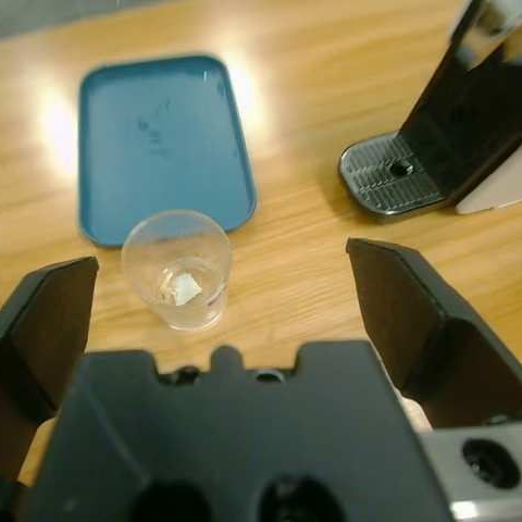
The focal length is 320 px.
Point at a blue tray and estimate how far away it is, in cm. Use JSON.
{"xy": [161, 141], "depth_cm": 34.7}
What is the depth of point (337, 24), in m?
0.412
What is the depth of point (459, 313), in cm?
7.1
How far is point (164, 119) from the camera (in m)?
0.358
